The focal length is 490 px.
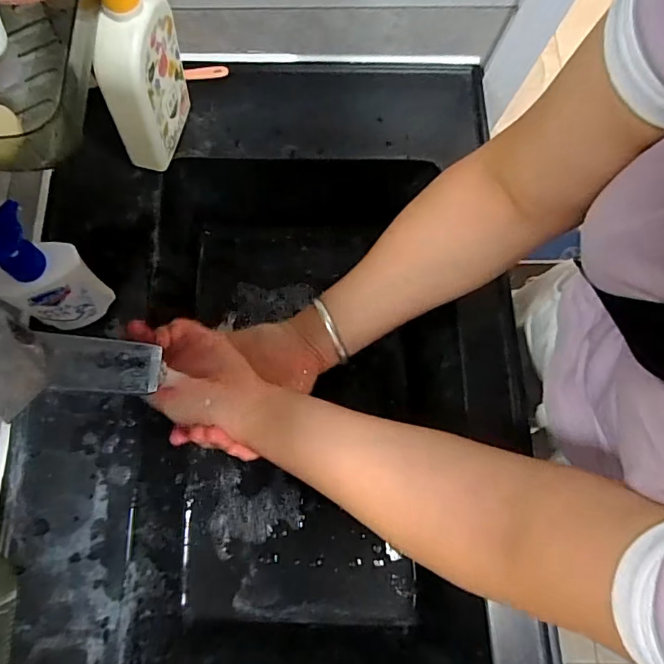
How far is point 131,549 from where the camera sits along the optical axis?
0.44 m

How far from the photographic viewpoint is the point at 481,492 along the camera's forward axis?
0.30m

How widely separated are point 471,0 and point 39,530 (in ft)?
2.27

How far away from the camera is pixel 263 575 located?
0.56 m

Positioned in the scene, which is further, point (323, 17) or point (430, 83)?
point (430, 83)

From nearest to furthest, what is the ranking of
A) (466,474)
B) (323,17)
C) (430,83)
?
(466,474) → (323,17) → (430,83)

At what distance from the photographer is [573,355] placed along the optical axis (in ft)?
1.50

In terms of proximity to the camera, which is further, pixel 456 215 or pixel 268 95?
pixel 268 95

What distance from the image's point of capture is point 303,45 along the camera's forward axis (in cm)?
57.7

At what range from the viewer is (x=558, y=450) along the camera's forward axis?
49.6 cm

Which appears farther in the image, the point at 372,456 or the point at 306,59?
the point at 306,59

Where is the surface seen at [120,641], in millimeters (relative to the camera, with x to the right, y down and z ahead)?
(-184, 269, 416)

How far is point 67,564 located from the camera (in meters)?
0.42

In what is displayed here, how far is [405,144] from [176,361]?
1.240ft

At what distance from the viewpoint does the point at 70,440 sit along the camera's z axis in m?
0.45

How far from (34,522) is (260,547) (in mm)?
244

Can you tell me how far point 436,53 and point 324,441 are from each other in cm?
50.4

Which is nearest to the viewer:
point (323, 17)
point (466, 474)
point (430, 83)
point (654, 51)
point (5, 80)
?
point (654, 51)

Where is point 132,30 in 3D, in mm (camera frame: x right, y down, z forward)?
(-169, -255, 392)

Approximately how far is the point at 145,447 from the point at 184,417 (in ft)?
0.41

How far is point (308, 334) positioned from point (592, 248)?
8.53 inches

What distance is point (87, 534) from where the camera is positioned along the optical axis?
0.43 m

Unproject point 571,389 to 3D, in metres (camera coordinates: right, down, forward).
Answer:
(0.203, 0.049, 0.456)
